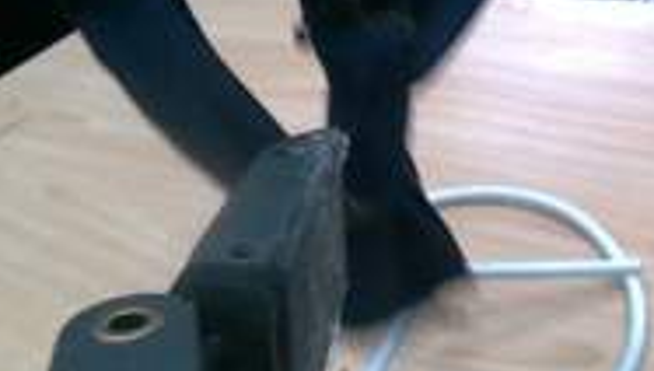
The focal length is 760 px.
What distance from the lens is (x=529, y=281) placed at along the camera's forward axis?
0.901 feet

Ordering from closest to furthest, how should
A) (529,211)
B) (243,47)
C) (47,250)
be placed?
(529,211), (47,250), (243,47)

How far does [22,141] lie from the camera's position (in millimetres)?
481

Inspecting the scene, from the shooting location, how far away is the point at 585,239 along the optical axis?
282 mm

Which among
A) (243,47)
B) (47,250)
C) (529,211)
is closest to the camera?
(529,211)

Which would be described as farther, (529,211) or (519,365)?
(529,211)

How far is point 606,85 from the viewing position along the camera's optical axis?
1.165 ft

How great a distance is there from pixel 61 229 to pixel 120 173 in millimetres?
44

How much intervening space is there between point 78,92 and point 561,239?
34.7cm

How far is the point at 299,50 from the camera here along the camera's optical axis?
481mm

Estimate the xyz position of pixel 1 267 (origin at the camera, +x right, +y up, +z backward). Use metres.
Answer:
(-0.147, -0.037, -0.384)

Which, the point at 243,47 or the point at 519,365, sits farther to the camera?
the point at 243,47

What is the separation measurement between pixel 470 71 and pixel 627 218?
0.478 feet

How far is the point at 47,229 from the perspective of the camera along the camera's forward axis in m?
0.398

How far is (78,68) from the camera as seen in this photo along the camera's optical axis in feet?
1.796

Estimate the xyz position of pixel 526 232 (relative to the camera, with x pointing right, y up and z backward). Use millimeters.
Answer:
(79, -19, -294)

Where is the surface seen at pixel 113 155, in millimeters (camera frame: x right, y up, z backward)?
(-113, 17, -438)

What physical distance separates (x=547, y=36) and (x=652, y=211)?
0.515 feet

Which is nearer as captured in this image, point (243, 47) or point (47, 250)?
point (47, 250)

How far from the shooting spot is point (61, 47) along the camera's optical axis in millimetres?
588

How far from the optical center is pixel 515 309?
10.49 inches

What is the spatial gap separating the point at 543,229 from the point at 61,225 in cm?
23.7

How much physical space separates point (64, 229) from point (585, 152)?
0.250 meters
